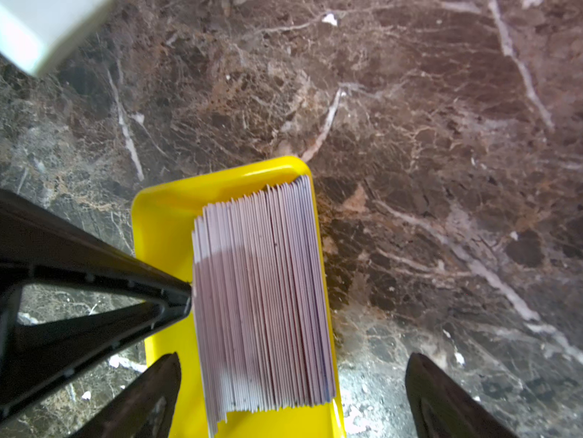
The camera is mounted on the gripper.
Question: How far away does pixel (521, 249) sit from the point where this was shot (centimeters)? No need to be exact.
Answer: Somewhere near 12 cm.

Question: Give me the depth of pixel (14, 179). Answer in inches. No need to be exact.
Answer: Looks like 8 in.

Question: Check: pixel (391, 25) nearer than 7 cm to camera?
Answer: No.

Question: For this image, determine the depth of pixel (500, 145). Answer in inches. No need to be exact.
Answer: Approximately 5 in.

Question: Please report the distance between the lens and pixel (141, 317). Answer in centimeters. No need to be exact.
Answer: It's 11 cm away.

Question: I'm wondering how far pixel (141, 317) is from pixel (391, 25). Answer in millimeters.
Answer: Approximately 191 mm.

